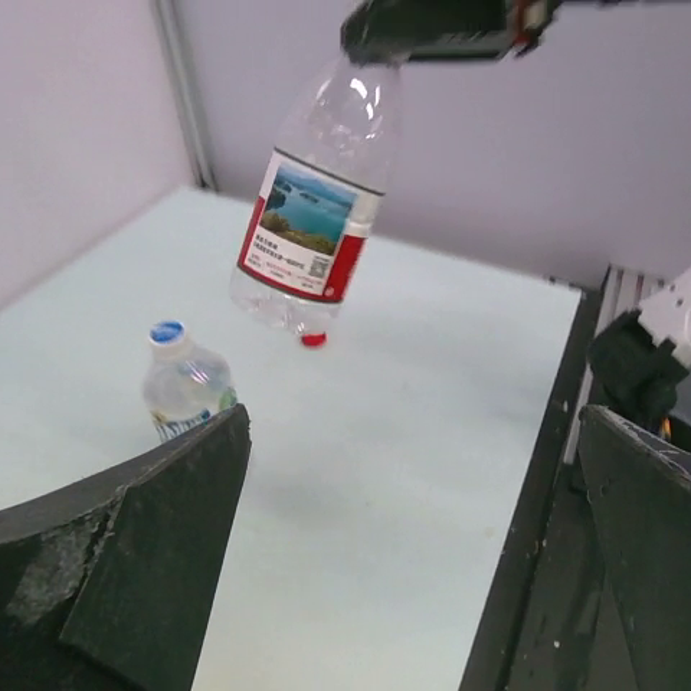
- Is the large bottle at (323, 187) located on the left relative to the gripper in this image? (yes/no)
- Yes.
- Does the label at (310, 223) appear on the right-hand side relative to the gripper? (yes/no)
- No.
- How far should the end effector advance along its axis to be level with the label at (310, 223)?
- 15.0 cm.
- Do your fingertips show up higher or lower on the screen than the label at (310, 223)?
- Lower.
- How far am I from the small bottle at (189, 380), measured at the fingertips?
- 35.6 cm.
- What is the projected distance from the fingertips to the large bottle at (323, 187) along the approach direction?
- 15.9 cm.
